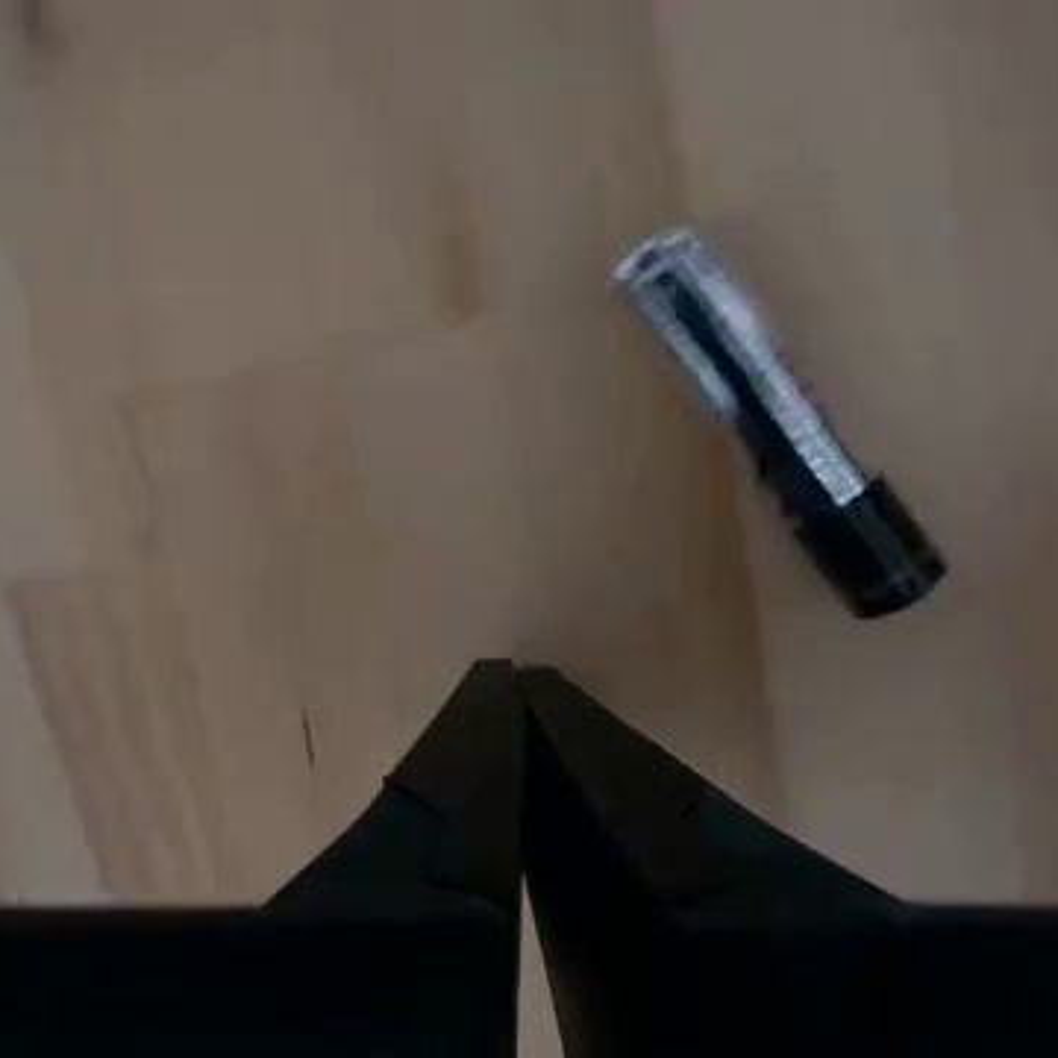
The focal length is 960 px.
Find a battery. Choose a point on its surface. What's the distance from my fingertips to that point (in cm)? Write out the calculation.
Where the fingertips would meet: pixel (512, 706), depth: about 11.0 cm
Battery: pixel (865, 542), depth: about 8.5 cm
Forward = object depth - fingertip depth = 8.5 - 11.0 = -2.5 cm
Right of the fingertips: about 3.0 cm
Down from the fingertips: about -1.9 cm
Straight-line distance = sqrt(forward^2 + right^2 + down^2) = sqrt((-2.5)^2 + 3.0^2 + (-1.9)^2) = 4.3 cm
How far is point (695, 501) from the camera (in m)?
0.092
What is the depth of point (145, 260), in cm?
10.1
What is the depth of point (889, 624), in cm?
8.8
